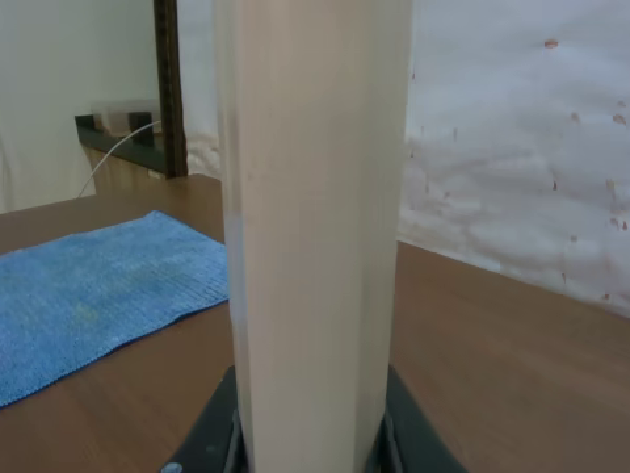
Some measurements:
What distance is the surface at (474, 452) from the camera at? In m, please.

Approximately 0.278 metres.

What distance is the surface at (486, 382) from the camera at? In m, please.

Approximately 0.336 metres.

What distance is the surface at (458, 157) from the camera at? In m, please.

Approximately 0.509 metres.

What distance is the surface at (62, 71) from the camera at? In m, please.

Approximately 1.422 metres.

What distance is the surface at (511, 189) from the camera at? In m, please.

Approximately 0.475 metres.

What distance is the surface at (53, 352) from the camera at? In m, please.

Approximately 0.365 metres.

